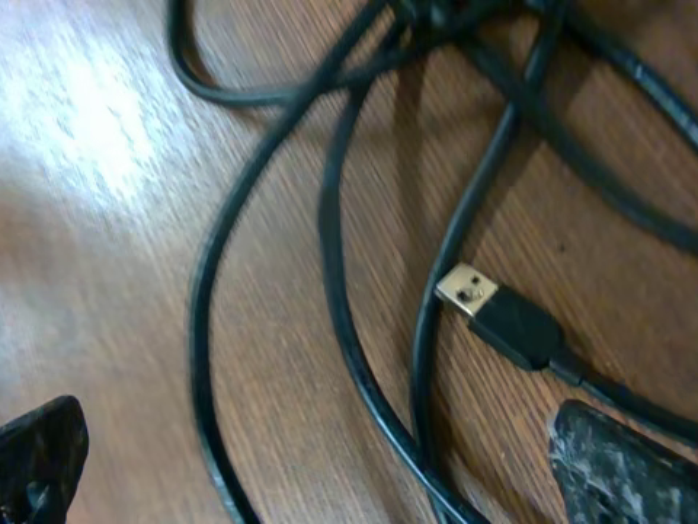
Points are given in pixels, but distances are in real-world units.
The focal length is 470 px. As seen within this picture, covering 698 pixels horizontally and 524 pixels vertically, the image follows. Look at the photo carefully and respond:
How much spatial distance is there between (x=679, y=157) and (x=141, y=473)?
0.612 feet

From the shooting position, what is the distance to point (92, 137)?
17.9cm

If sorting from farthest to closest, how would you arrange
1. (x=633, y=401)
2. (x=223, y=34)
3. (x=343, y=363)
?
(x=223, y=34), (x=343, y=363), (x=633, y=401)

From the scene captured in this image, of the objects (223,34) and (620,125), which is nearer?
(620,125)

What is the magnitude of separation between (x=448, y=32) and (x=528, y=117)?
0.114ft

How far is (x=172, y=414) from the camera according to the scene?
15.5cm

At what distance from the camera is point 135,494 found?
0.510 ft

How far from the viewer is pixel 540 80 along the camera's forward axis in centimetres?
13.6

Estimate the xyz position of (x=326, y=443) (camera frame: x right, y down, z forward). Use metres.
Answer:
(-0.007, 0.054, 0.140)

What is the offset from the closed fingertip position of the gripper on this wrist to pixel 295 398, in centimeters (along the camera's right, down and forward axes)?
(-1.0, 0.7, 5.0)

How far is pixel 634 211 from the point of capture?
12.5cm

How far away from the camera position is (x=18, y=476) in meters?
0.071

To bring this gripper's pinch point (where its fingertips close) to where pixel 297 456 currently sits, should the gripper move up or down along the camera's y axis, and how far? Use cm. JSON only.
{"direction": "down", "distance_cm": 2.4}

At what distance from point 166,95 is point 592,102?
0.142 meters

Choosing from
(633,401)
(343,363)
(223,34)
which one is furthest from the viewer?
(223,34)

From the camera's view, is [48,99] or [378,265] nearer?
[378,265]

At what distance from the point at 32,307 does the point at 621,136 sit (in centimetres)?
20.9

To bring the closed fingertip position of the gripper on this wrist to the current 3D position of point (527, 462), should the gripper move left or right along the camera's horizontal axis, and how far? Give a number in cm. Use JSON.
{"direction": "right", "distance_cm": 5.3}

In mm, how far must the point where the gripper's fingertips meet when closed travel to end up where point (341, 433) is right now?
48

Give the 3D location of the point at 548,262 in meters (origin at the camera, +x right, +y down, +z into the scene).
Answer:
(0.054, 0.000, 0.131)

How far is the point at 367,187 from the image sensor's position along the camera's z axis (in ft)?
0.483

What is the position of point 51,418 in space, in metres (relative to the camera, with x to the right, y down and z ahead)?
(-0.053, 0.028, 0.081)

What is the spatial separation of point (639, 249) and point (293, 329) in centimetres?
9.8

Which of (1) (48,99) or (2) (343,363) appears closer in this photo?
(2) (343,363)

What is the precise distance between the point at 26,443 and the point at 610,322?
0.430 ft

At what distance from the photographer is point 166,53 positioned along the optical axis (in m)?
0.175

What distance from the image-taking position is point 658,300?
0.404 feet
